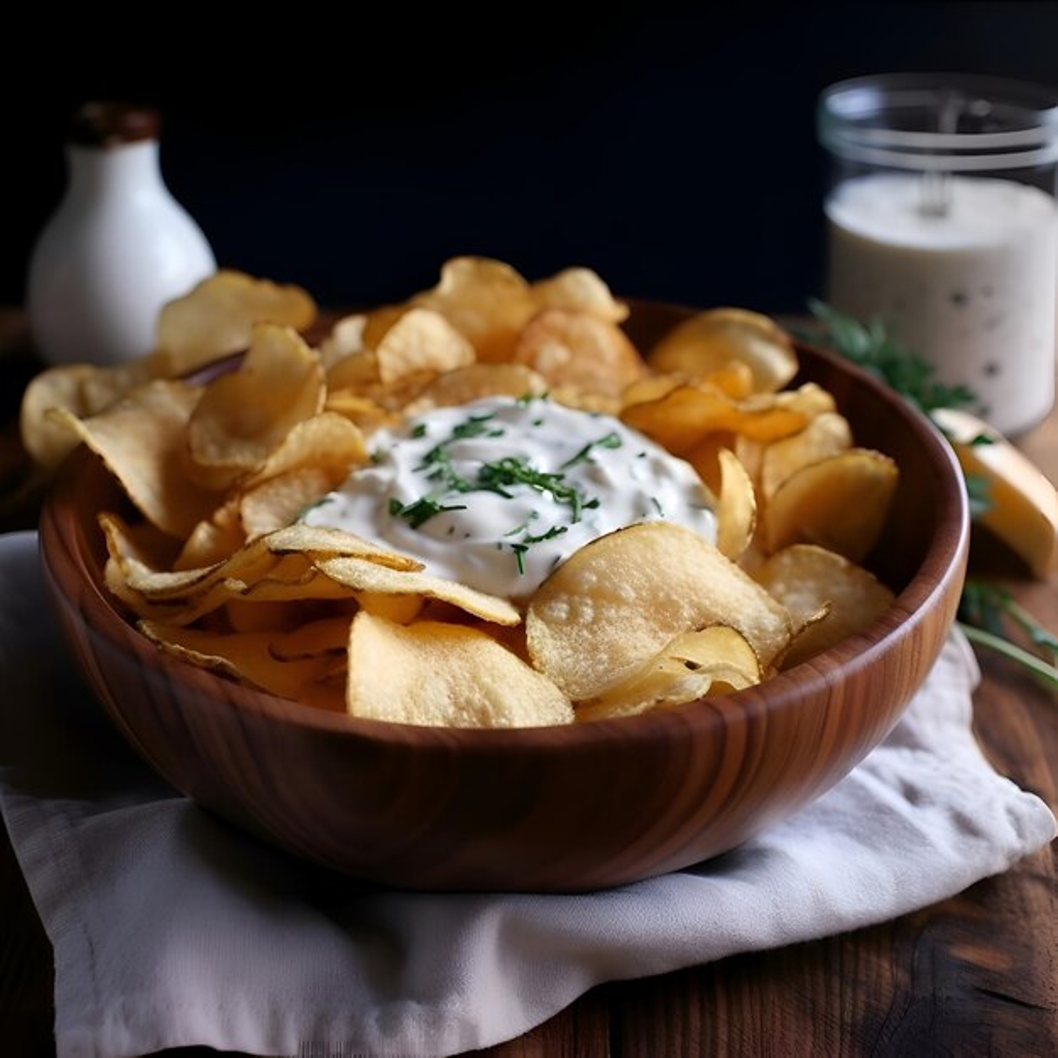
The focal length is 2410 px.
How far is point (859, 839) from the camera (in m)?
0.666
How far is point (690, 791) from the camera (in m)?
0.598
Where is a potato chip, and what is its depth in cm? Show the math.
Location: (641, 607)
Endpoints: (526, 627), (759, 587)
Span in the image = √((759 - 526)² + (627 - 587)²) = 236 px
Real span ≈ 6.3 cm
Depth = focal length · real span / span in the image = 2410 · 6.3 / 236 = 64.3 cm
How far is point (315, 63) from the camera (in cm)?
106.7
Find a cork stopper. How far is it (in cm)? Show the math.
Location: (112, 124)
Endpoints: (70, 127), (159, 120)
Span in the image = √((159 - 70)² + (127 - 120)²) = 89 px
Real span ≈ 3.6 cm
Depth = focal length · real span / span in the image = 2410 · 3.6 / 89 = 97.5 cm
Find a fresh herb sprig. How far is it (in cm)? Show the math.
Location: (888, 359)
Endpoints: (808, 306), (972, 408)
Span in the image = √((972 - 808)² + (408 - 306)²) = 193 px
Real span ≈ 6.9 cm
Depth = focal length · real span / span in the image = 2410 · 6.9 / 193 = 86.2 cm
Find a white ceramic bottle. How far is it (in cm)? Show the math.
Location: (112, 242)
Endpoints: (92, 360), (132, 107)
Span in the image = √((132 - 92)² + (360 - 107)²) = 256 px
Real span ≈ 10.4 cm
Depth = focal length · real span / span in the image = 2410 · 10.4 / 256 = 97.9 cm
